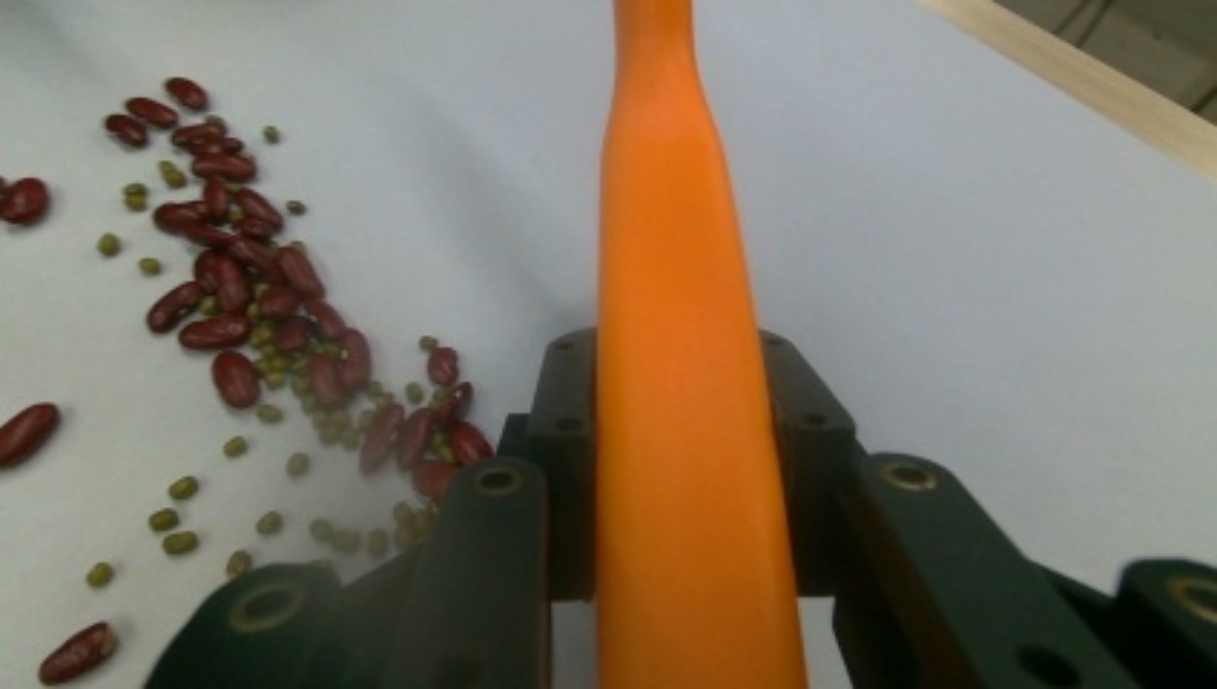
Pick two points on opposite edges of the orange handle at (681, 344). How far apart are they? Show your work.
Physical span ~ 2.2 cm
Edge pixels: (599, 349), (760, 341)
Apparent span = sqrt((760 - 599)**2 + (349 - 341)**2) = 161 px
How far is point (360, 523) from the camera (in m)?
0.130
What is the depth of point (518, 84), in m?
0.223
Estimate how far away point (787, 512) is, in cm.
7.8
